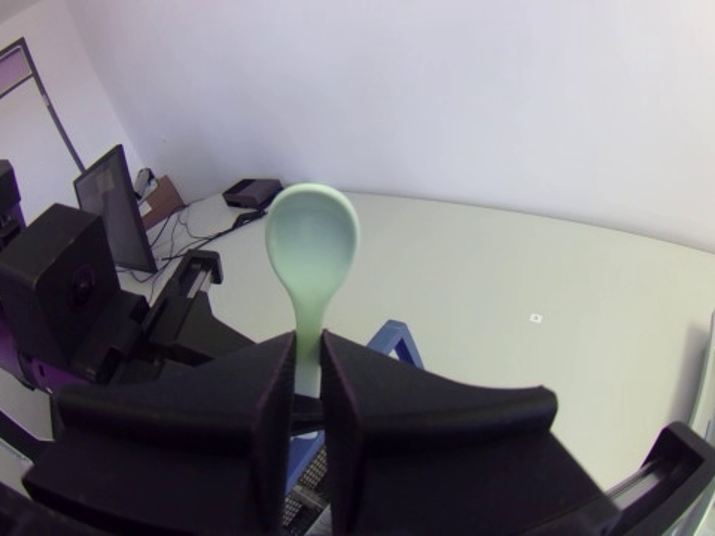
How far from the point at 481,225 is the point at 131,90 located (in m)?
2.044

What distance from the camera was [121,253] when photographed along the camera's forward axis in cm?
93.1

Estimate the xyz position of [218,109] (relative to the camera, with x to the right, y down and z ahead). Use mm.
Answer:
(-521, -610, 1115)

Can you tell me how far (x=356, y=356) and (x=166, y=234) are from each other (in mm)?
1399

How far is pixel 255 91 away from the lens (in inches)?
36.54

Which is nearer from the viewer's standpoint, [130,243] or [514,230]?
[514,230]

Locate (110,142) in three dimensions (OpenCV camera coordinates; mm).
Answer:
(-1877, -969, 1970)

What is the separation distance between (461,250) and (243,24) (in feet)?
2.786

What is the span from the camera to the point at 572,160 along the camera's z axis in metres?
0.524

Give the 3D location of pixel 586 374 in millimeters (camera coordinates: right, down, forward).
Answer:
(309, 143, 361)

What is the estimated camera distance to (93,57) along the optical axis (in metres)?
1.536

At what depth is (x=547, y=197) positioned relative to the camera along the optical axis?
610mm

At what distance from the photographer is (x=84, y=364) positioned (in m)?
0.093

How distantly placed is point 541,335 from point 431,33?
1.836 feet

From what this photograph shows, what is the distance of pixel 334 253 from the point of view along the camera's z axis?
98 millimetres

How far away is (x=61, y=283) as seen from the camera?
82 millimetres

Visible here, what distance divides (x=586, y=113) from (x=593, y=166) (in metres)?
0.100

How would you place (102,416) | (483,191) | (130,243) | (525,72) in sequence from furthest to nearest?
1. (130,243)
2. (483,191)
3. (525,72)
4. (102,416)

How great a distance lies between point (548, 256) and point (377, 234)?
1.234 ft

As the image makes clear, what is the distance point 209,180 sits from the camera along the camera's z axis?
5.215ft

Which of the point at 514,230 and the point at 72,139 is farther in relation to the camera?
the point at 72,139

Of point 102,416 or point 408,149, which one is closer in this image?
point 102,416

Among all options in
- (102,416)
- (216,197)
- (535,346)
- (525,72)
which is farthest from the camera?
(216,197)
